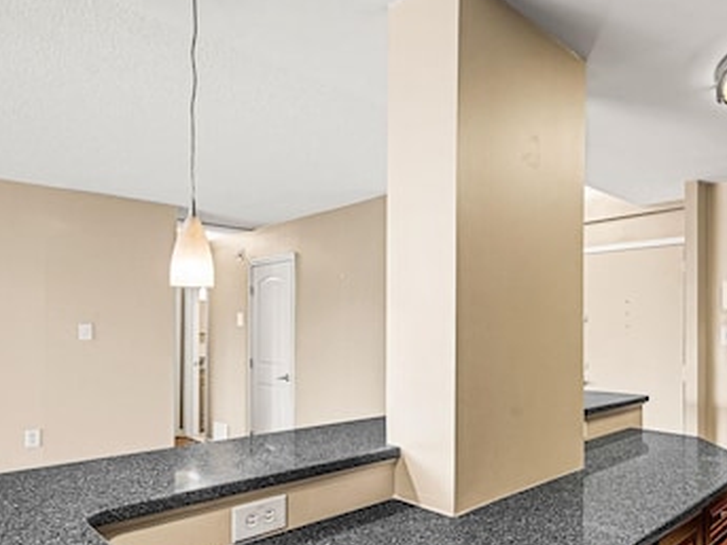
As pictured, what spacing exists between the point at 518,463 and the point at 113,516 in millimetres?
980

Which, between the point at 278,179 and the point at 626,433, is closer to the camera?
the point at 626,433

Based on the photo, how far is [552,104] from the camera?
178cm

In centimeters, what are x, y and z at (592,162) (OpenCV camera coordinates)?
(122, -59, 295)

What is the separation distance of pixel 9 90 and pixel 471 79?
7.26 feet

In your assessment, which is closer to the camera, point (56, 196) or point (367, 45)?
point (367, 45)

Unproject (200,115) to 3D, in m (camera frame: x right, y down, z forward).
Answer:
(-0.72, -0.73, 3.05)

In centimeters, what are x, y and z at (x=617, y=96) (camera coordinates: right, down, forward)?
(101, -70, 219)

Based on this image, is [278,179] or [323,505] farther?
[278,179]

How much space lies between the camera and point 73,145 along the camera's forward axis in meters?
3.72

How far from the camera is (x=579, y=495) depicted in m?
1.53

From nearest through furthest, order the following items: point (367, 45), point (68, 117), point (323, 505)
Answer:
1. point (323, 505)
2. point (367, 45)
3. point (68, 117)

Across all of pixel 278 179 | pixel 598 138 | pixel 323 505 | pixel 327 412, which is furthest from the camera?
pixel 327 412

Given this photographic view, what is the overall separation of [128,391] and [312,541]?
161 inches

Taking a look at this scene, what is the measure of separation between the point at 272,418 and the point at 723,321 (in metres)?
4.27

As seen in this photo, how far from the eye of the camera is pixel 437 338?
1498 mm

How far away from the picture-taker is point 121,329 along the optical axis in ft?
16.7

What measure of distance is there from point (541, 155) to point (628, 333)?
2614 mm

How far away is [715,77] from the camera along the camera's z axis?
1.90 m

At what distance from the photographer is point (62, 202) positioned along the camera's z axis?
16.1 feet

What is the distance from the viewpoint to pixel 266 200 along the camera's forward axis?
493 cm

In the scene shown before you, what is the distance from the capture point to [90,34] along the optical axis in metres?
2.32

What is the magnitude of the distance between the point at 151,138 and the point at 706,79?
9.06ft
